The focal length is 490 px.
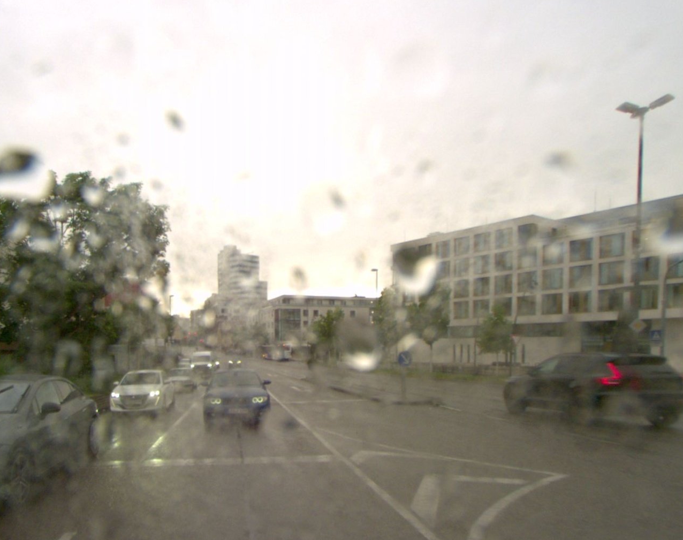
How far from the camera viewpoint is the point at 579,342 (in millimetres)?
72223

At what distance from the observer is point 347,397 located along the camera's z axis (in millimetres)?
20424

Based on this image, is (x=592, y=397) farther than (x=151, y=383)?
No

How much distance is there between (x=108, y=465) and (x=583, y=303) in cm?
7106

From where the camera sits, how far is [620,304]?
67.7m

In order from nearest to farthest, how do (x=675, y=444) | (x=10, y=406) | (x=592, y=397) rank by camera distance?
(x=10, y=406) < (x=675, y=444) < (x=592, y=397)

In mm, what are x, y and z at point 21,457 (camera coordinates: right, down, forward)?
(-3610, 2053, 4647)

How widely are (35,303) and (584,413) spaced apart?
19.9m

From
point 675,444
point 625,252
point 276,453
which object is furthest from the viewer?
point 625,252

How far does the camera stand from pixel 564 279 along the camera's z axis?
72.2m

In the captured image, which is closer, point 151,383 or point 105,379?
point 151,383

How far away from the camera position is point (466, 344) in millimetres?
80496

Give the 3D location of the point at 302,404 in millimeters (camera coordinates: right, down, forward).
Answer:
(-1492, 4932, 17692)

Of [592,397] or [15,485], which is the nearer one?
[15,485]

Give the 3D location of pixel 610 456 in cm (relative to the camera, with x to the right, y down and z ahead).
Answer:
(434, 315, 878)

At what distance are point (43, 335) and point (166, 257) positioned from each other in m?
6.78

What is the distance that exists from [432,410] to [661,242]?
5907 centimetres

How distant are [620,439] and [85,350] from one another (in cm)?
1979

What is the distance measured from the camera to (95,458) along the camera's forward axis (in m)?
7.18

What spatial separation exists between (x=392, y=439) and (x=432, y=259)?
77.5 metres

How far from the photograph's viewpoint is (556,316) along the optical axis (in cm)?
7173

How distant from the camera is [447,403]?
17.8 meters

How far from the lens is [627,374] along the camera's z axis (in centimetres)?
1075
